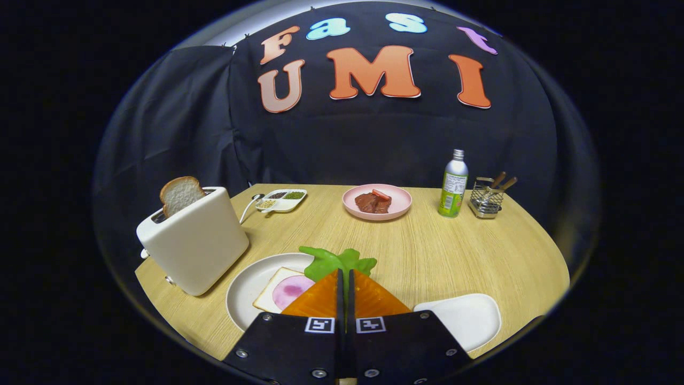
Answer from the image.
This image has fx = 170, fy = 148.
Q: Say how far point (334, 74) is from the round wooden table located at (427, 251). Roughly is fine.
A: Approximately 82 centimetres
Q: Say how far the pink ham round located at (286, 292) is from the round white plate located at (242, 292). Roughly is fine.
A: Approximately 9 centimetres
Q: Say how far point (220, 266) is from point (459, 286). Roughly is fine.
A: Approximately 44 centimetres
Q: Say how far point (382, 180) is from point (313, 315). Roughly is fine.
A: Approximately 75 centimetres
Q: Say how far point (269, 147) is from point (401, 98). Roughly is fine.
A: Approximately 76 centimetres
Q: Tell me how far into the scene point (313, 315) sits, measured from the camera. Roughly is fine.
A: Approximately 7 centimetres
